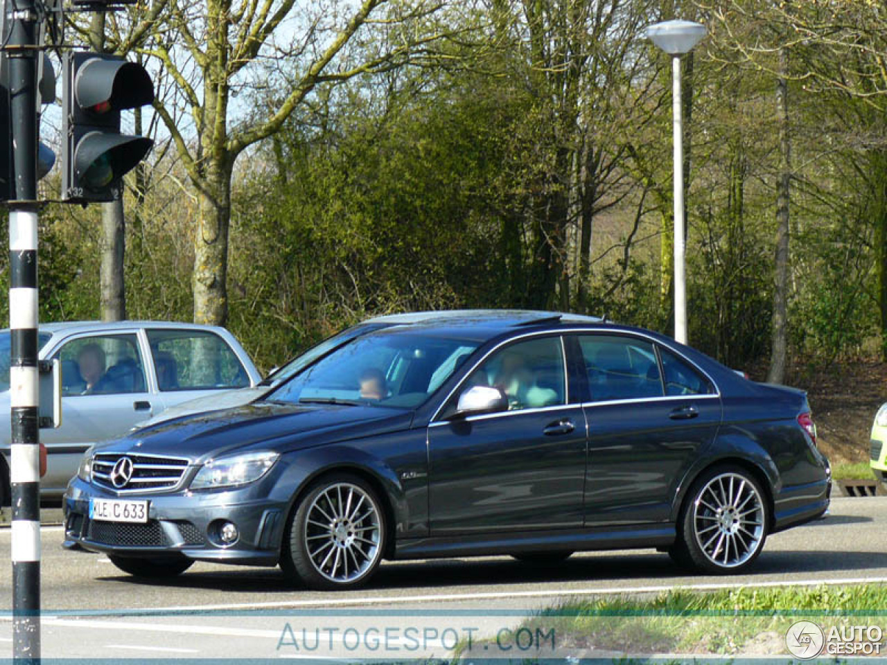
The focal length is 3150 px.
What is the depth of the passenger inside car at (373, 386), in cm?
2009.4
